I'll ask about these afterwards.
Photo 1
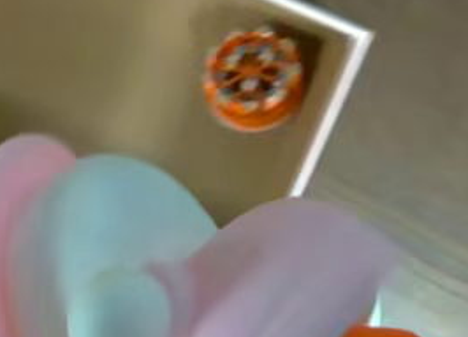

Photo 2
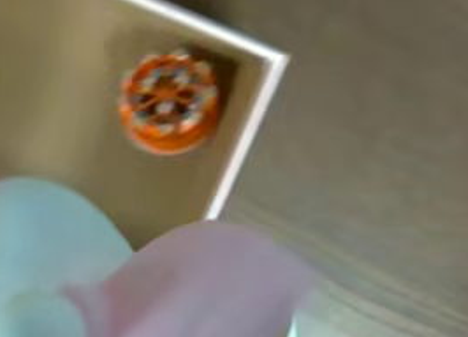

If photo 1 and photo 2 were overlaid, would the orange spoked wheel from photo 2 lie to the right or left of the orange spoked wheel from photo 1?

left

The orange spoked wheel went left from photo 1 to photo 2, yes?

yes

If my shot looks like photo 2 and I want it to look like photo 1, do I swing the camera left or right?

left

